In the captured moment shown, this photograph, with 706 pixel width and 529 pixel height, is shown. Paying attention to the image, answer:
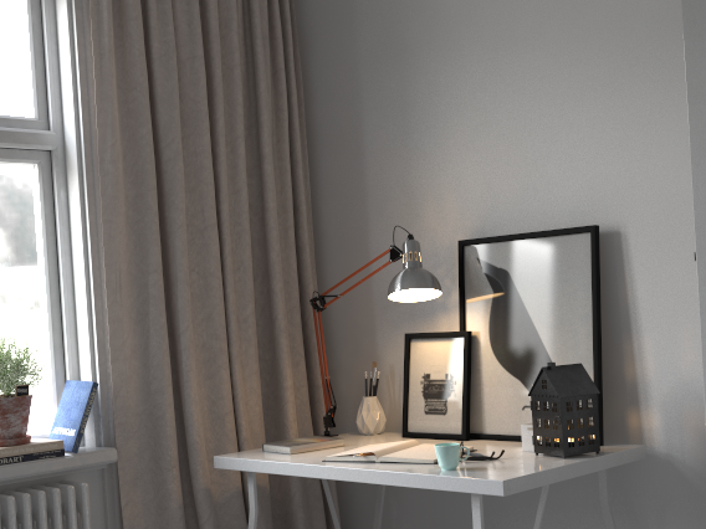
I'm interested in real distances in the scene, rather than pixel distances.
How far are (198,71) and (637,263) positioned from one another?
59.7 inches

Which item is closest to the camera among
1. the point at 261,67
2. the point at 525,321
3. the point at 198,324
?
the point at 525,321

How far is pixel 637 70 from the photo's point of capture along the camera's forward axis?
307cm

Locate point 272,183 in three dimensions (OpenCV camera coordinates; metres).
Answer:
(-0.27, -0.27, 3.75)

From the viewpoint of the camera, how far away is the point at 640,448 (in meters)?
2.99

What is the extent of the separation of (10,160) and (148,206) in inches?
17.1

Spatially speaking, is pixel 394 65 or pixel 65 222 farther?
pixel 394 65

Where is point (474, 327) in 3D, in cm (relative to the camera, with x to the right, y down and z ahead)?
(37, 19, 339)

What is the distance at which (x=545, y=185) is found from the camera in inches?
129

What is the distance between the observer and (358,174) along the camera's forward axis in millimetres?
3814

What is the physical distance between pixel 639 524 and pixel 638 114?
1.14 m

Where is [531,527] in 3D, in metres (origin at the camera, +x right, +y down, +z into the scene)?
(0.54, 0.80, 3.33)

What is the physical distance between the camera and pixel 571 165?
3216 mm

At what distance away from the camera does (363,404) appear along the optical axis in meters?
3.64

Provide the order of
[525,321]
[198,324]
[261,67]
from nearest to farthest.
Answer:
1. [525,321]
2. [198,324]
3. [261,67]

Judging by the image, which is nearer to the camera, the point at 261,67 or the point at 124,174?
the point at 124,174

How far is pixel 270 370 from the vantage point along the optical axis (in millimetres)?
3749

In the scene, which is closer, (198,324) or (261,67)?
(198,324)

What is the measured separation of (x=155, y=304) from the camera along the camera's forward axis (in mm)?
3396

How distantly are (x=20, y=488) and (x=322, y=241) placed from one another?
54.3 inches

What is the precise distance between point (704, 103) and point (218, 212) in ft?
5.20

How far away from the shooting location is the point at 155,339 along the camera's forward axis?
11.1 ft

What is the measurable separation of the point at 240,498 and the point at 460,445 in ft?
3.02
